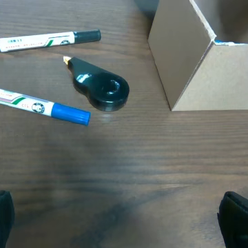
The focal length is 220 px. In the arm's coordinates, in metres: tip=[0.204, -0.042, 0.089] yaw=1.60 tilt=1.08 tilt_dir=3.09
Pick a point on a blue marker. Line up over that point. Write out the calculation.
Blue marker: pixel (24, 103)
Spot straight below the gripper: (93, 240)
Error right in the picture ~ -0.079 m
Error up in the picture ~ 0.120 m
Picture right, in the arm's axes = (cos(yaw), sin(yaw)) = (cos(1.60), sin(1.60)) = (-0.029, 1.000)
Picture up, in the arm's axes = (-sin(yaw), cos(yaw)) = (-1.000, -0.029)
Move = error right * picture right + error up * picture up = -0.079 * (-0.029, 1.000) + 0.120 * (-1.000, -0.029) = (-0.118, -0.082) m
Target = tip + move = (0.204, -0.042) + (-0.118, -0.082) = (0.086, -0.124) m
Distance to move = sqrt((-0.118)**2 + (-0.082)**2) = 0.144 m
Lined up before the move (within 0.02 m)? 0.144 >= 0.02, so no
